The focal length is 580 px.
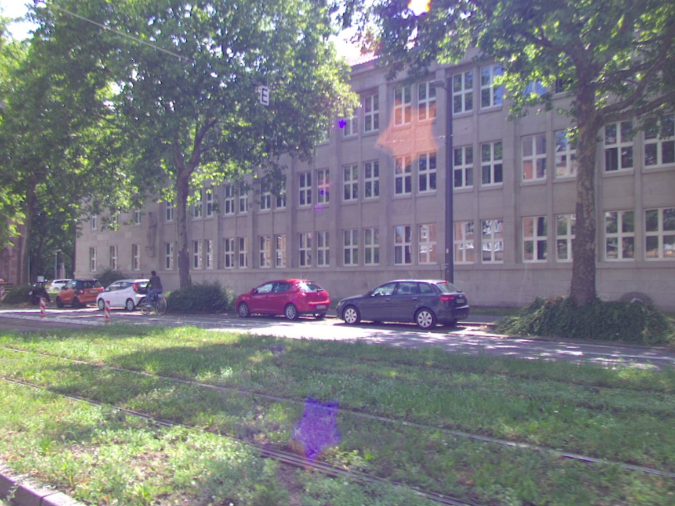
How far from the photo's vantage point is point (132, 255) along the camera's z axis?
44124mm

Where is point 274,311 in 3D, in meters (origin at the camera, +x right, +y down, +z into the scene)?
(-2.27, 2.03, 20.60)

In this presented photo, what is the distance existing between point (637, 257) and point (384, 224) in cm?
1136

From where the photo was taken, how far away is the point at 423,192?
95.8 feet

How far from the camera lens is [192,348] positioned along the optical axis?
36.3ft

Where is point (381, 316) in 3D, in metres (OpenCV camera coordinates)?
(1.33, 1.88, 17.71)

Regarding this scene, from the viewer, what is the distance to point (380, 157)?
30313 mm

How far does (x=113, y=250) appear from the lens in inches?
1828

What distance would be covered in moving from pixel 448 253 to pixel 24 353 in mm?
15832

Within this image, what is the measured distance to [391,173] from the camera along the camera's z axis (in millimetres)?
30271

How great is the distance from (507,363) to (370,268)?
21288mm

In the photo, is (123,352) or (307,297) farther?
(307,297)

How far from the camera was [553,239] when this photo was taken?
25200 mm

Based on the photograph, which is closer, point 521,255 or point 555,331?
point 555,331

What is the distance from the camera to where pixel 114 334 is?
14.0m

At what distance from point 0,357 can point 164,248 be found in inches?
1322

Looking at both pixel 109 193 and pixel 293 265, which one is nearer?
pixel 109 193

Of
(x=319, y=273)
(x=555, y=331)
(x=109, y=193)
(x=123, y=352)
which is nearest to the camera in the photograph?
(x=123, y=352)

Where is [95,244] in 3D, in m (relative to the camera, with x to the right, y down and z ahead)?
(-20.49, -0.68, 47.57)

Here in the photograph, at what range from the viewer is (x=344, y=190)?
32.3 m

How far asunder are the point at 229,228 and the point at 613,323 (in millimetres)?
27435

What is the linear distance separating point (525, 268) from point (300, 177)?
14.5m

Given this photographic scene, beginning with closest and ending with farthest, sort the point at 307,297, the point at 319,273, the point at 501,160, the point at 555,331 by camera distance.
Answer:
the point at 555,331 → the point at 307,297 → the point at 501,160 → the point at 319,273
